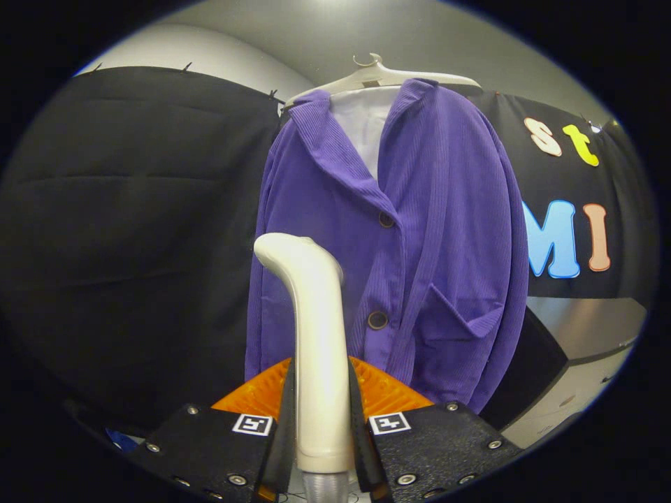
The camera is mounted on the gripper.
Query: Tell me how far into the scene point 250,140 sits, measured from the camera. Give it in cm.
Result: 90.7 centimetres.
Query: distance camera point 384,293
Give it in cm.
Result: 23.0 centimetres.
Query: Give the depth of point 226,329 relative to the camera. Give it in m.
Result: 0.783 metres.
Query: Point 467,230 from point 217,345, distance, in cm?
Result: 92.8 centimetres.
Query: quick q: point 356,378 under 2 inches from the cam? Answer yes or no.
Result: No.
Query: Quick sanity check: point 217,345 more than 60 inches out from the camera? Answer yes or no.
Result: No.
